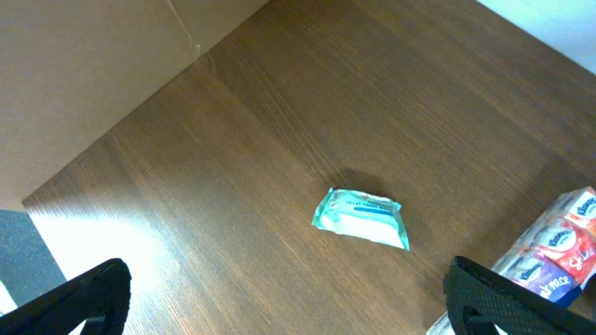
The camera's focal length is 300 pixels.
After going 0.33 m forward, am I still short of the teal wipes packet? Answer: no
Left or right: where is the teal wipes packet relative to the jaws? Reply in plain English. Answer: For the teal wipes packet, it's right.
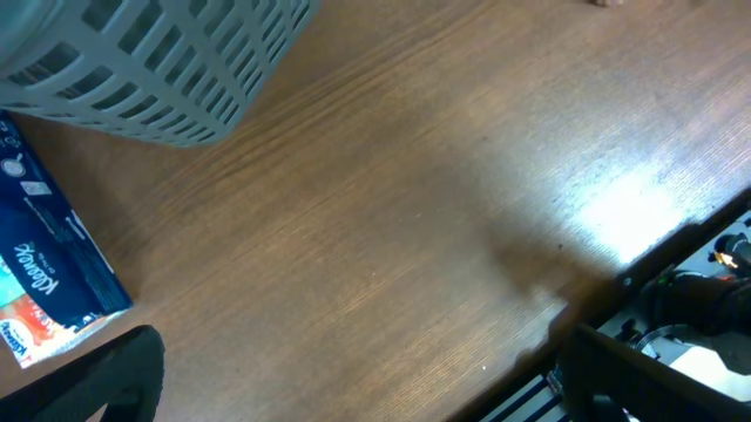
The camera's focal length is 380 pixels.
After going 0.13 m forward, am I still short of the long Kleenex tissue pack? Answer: yes
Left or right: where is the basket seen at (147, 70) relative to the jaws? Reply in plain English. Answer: For the basket, it's left.
